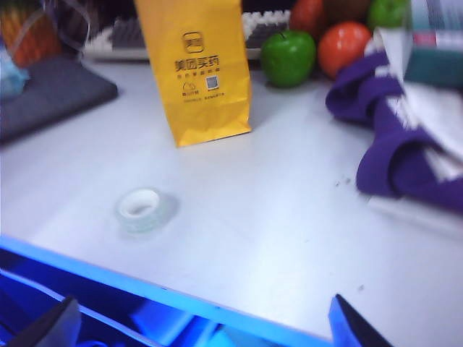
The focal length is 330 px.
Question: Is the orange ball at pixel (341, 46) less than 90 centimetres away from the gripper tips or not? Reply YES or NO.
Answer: YES

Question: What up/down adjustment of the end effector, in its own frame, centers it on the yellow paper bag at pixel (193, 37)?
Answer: up by 2.5 centimetres

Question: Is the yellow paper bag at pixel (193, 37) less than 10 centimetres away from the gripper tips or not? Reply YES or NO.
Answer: NO

